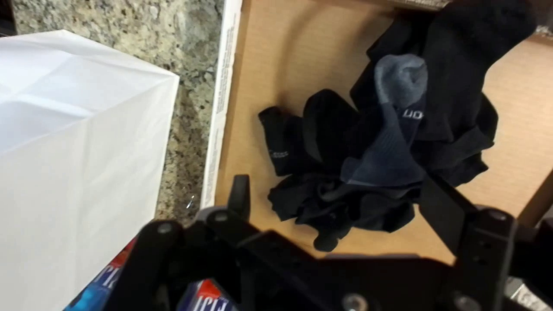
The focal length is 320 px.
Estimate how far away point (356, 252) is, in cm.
44.6
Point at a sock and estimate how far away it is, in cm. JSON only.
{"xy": [292, 161], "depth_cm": 37.2}
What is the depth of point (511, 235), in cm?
10.0
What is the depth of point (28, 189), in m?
0.222
